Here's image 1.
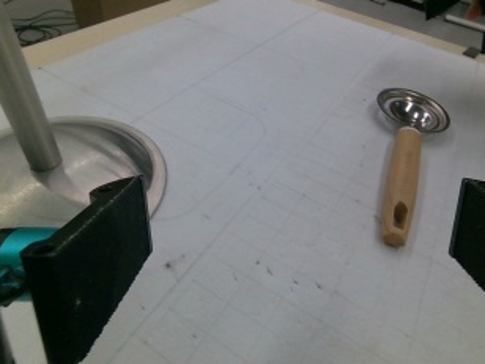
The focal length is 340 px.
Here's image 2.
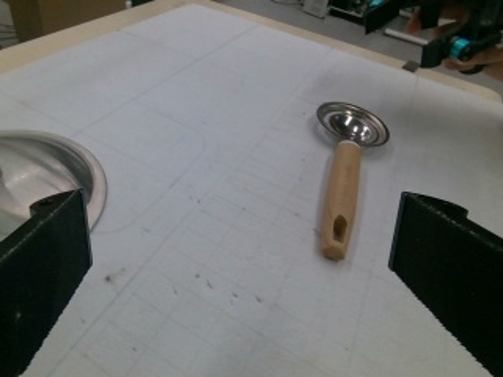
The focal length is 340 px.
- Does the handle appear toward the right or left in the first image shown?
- right
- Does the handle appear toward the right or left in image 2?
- right
